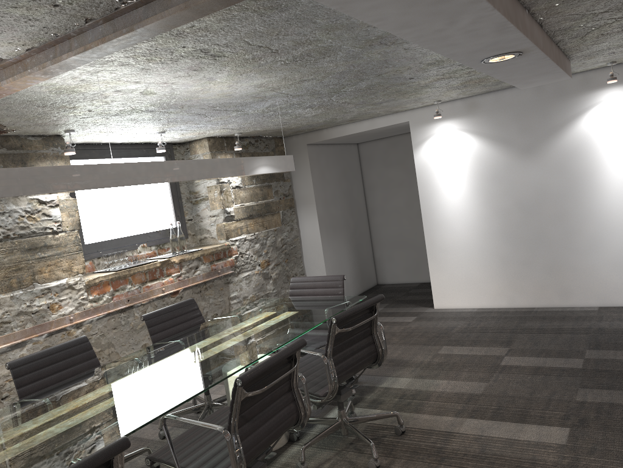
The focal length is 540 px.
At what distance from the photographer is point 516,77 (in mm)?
3603

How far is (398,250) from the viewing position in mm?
7458

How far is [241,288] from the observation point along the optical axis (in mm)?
5578

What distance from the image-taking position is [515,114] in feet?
16.9

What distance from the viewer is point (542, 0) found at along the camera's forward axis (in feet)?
7.81

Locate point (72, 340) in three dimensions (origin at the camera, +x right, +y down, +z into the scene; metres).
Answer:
(-1.37, 0.61, 3.10)

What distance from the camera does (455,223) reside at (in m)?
5.61

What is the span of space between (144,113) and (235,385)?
228cm

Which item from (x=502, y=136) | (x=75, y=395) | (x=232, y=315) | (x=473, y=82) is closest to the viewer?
(x=75, y=395)

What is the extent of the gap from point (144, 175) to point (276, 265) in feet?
11.6

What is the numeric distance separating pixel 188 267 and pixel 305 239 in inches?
77.6

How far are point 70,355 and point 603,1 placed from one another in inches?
130

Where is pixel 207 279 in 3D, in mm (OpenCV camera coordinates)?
(-982, 429, 5108)

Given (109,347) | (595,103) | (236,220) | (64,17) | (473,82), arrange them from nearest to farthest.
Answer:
(64,17), (109,347), (473,82), (595,103), (236,220)

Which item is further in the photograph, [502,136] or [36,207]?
[502,136]

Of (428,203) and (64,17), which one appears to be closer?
(64,17)

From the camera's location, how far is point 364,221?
24.6 ft

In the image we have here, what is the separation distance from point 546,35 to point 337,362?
2141 millimetres

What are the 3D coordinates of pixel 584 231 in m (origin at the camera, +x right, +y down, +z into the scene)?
(2.53, -0.02, 5.00)

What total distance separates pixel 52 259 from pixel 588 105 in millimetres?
4634

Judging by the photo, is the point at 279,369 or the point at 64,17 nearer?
the point at 64,17

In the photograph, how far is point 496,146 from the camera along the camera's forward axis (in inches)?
208

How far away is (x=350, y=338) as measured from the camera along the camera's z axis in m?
2.94
